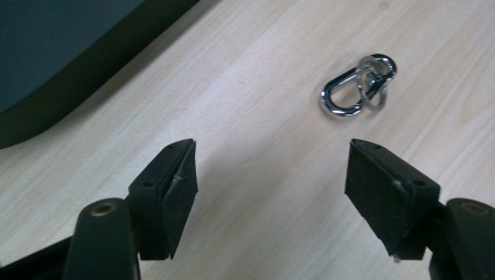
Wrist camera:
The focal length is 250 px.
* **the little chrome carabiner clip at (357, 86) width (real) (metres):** 0.028
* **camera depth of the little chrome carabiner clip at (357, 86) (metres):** 0.144
